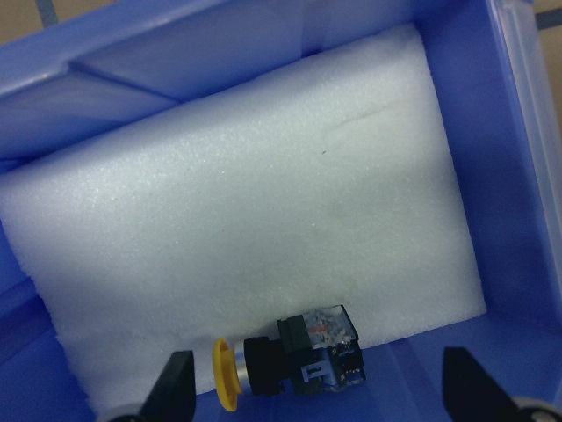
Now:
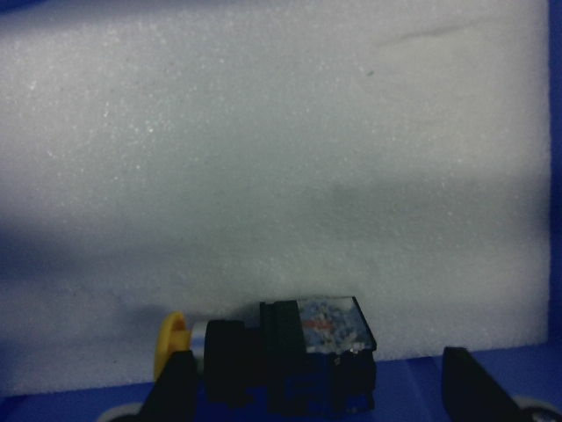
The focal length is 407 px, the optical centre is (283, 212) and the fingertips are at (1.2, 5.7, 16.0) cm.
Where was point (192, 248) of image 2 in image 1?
[223, 290]
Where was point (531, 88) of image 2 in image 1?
[435, 141]
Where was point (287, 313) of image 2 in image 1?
[297, 324]
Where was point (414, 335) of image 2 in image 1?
[390, 324]
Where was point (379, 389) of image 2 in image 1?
[367, 365]
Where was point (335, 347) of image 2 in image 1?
[331, 342]
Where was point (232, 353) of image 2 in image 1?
[263, 360]
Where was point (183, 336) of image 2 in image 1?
[229, 354]
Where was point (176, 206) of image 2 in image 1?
[206, 263]
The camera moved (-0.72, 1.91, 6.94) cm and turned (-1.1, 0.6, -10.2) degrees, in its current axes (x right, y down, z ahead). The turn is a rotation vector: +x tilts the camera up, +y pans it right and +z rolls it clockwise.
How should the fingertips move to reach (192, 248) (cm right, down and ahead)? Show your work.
In image 1: (223, 290)
Lens distortion: small
Corrected for the turn = (223, 290) rotated by (1.1, -0.6, 10.2) degrees = (207, 270)
Shift in y = 270 − 248 = 22 px
Pixels from centre = 270 − 212 = 58 px
Depth = (focal length × move down − pixels from centre × move ahead) ÷ shift = (407 × 1.91 − 58 × 6.94) ÷ 22 = (777.37 − 402.52) ÷ 22 = 374.85 ÷ 22 = 17.0 cm
Right of the camera = (x − centre x) × depth ÷ focal length = (192 − 283) × 17.0 ÷ 407 = -3.8 cm
Down from the camera = (y − centre y) × depth ÷ focal length = (248 − 212) × 17.0 ÷ 407 = 1.5 cm
Offset = (right, down, depth) − fingertips = (-3.8, 1.5, 17.0) − (1.2, 5.7, 16.0) = (-5.0, -4.2, 1.0) cm
Between the fingers? no
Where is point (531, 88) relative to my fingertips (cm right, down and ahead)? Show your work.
In image 1: (435, 141)
Lens distortion: small
Corrected for the turn = (435, 141) rotated by (1.1, -0.6, 10.2) degrees = (441, 161)
Shift in x = 441 − 531 = -90 px
Pixels from centre = 441 − 283 = 158 px
Depth = (focal length × move right − pixels from centre × move ahead) ÷ shift = (407 × (-0.72) − 158 × 6.94) ÷ (-90) = (-293.04 − 1096.52) ÷ (-90) = -1389.56 ÷ (-90) = 15.4 cm
Right of the camera = (x − centre x) × depth ÷ focal length = (531 − 283) × 15.4 ÷ 407 = 9.4 cm
Down from the camera = (y − centre y) × depth ÷ focal length = (88 − 212) × 15.4 ÷ 407 = -4.7 cm
Offset = (right, down, depth) − fingertips = (9.4, -4.7, 15.4) − (1.2, 5.7, 16.0) = (8.2, -10.4, -0.6) cm
Between the fingers? no
